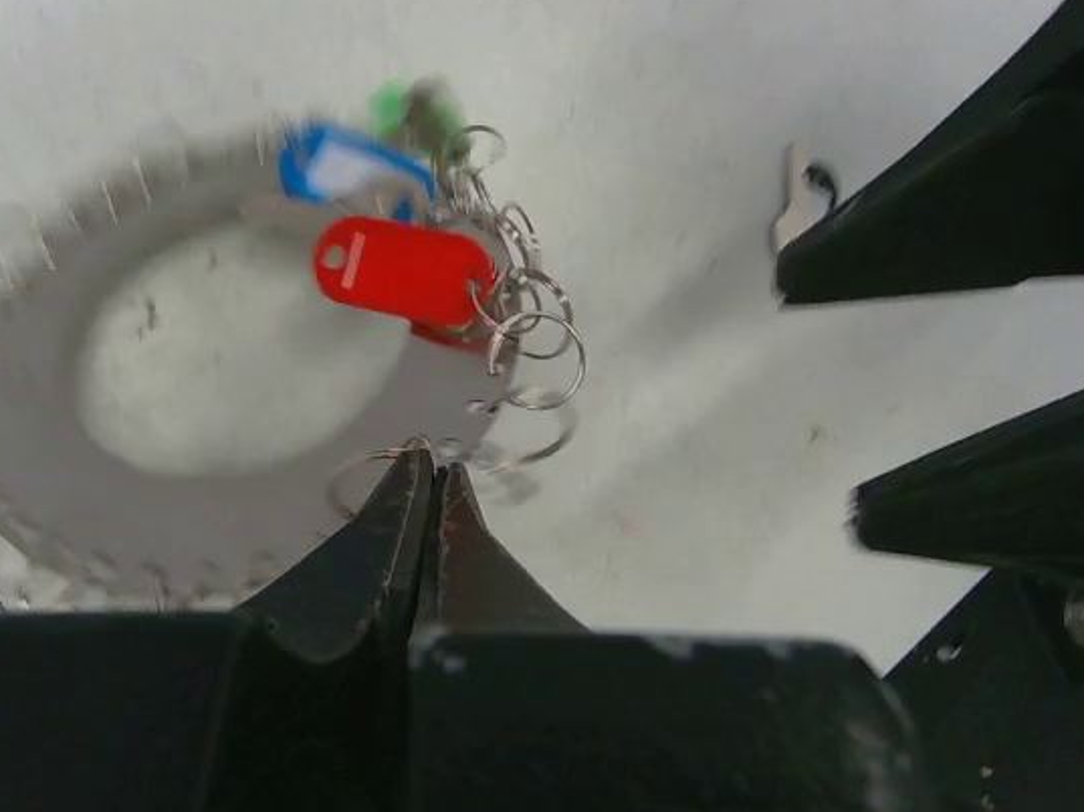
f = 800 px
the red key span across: 2.2 centimetres
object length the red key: 4.3 centimetres
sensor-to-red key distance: 19.0 centimetres
